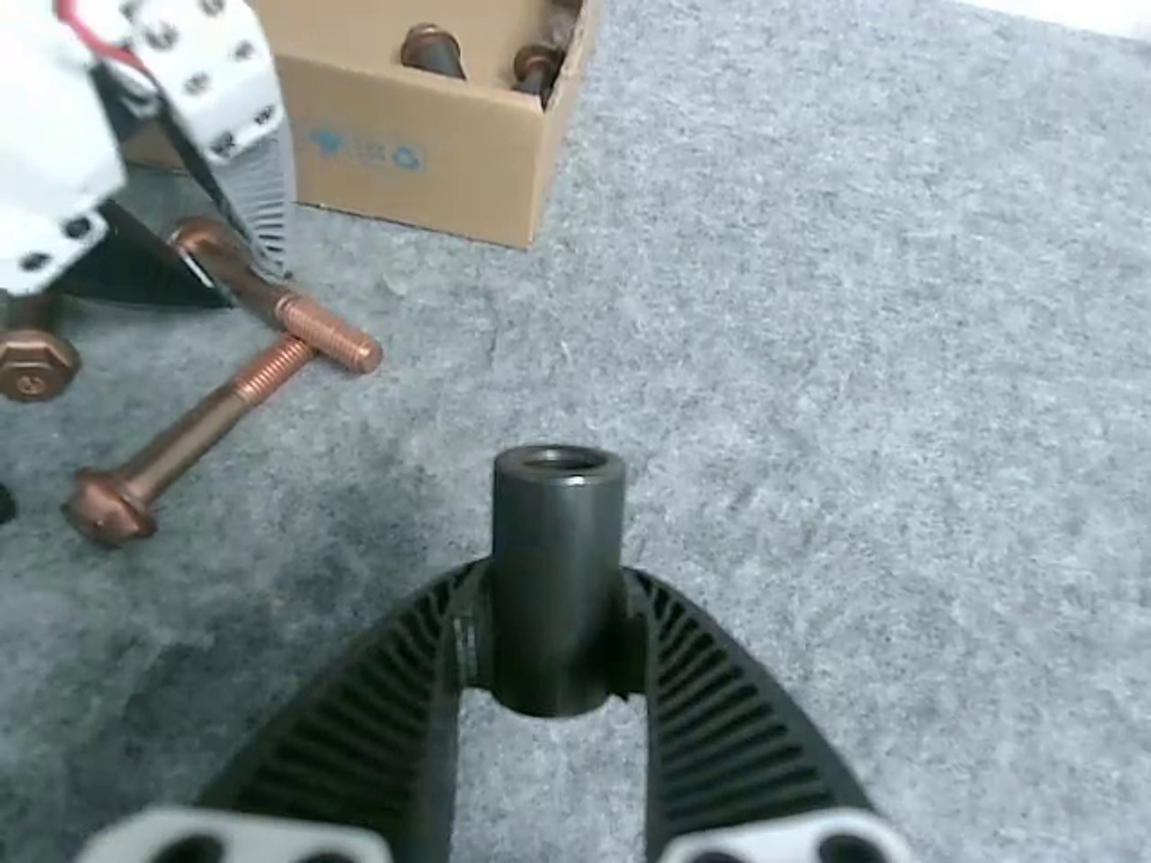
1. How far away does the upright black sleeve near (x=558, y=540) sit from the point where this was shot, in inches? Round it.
4 in
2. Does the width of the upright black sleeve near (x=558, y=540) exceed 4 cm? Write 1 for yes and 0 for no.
0
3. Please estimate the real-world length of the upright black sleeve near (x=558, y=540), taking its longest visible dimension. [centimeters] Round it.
4 cm
